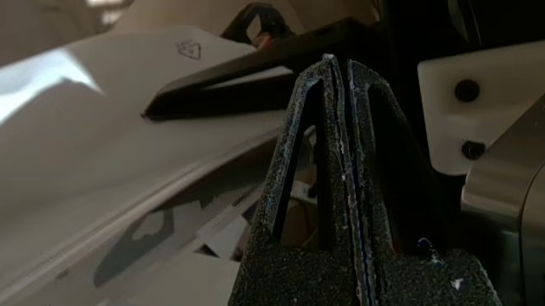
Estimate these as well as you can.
point x=173, y=134 distance from lens: 7.0 in.
point x=444, y=144 depth from viewpoint: 5.7 in.
depth reading for point x=513, y=276: 3.4 in.
camera-to-point x=36, y=31 distance: 10.7 in.
point x=468, y=47 distance from viewpoint: 5.5 in.
point x=494, y=91 depth: 5.4 in.
point-to-point distance point x=36, y=31–point x=499, y=105: 8.7 in.
